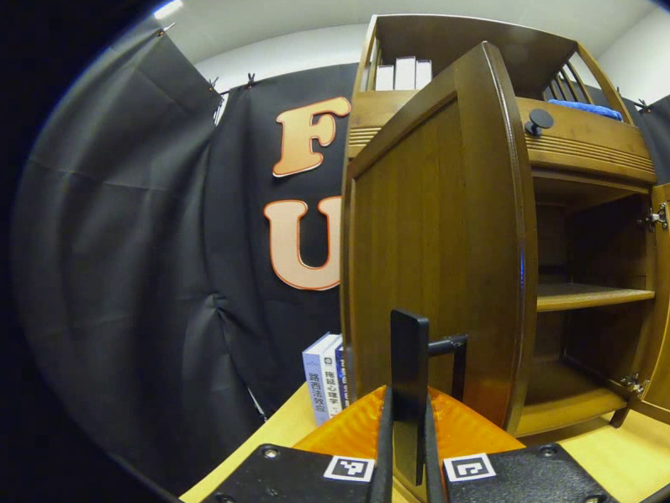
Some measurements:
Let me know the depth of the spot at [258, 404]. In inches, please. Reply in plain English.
Depth: 34 inches.
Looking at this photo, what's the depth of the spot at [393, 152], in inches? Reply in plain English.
10 inches.
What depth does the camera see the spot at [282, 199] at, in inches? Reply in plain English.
I'd estimate 32 inches.
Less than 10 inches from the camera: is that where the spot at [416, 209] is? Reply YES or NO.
YES.
